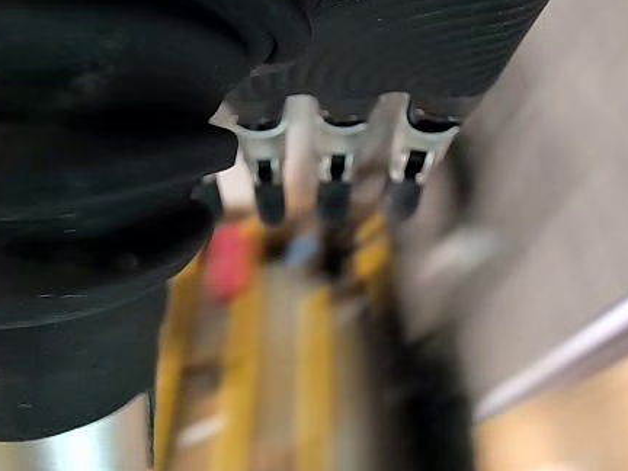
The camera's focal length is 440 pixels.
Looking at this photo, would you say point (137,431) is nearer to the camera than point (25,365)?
No.
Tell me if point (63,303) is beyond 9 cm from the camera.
No.
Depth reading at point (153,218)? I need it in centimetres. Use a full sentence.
The distance between the lens and point (153,218) is 7.1 cm.
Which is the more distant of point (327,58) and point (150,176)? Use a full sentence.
In terms of distance to the camera, between point (327,58) and point (150,176) the larger belongs to point (327,58).
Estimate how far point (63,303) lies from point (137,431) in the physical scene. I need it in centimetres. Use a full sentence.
The vector from point (137,431) to point (63,303) has a length of 4.8 cm.
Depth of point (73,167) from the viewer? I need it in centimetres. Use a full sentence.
Point (73,167) has a depth from the camera of 5.2 cm.
